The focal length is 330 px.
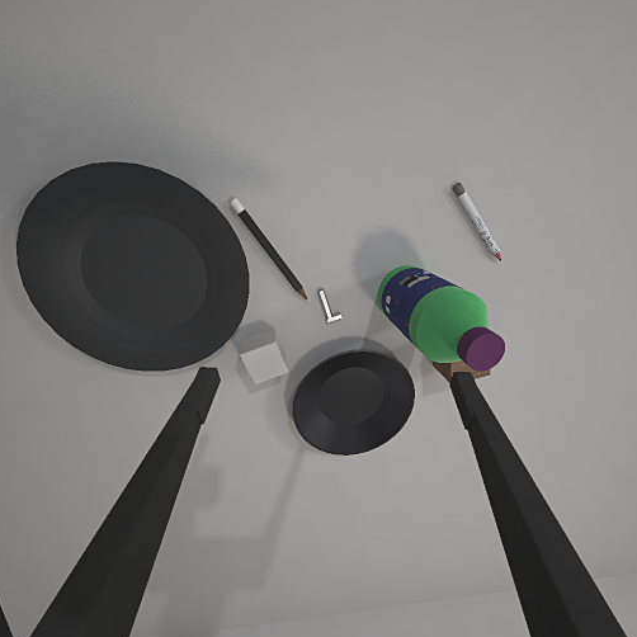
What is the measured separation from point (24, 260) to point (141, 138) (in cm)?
14.5

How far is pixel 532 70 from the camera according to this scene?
0.31 metres

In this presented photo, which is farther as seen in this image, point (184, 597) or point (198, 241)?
point (184, 597)

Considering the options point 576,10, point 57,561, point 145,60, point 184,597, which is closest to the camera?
point 145,60

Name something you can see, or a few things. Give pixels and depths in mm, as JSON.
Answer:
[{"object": "pencil", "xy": [267, 246], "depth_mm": 323}, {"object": "plate", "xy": [132, 267], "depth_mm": 317}, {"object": "pen", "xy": [476, 220], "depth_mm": 342}, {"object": "bottle", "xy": [439, 317], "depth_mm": 252}, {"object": "hex key", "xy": [326, 307], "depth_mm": 355}, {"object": "block", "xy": [264, 357], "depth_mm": 330}]

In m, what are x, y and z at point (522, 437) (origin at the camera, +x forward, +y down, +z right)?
(0.476, 0.180, 0.309)

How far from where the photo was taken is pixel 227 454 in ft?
1.35

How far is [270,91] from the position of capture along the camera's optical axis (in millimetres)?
288

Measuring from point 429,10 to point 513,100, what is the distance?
111 mm

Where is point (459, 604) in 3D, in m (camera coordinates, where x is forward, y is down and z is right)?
(0.593, 0.547, 0.270)

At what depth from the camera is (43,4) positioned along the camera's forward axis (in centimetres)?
25.3

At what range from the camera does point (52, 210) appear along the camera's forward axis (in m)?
0.28

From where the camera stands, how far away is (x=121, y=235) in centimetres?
30.7

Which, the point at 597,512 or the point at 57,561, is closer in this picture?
the point at 57,561

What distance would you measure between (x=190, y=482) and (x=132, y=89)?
1.380 ft

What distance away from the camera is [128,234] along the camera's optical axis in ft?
1.01

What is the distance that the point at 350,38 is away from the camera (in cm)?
28.3

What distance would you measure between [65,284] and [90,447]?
0.641 ft
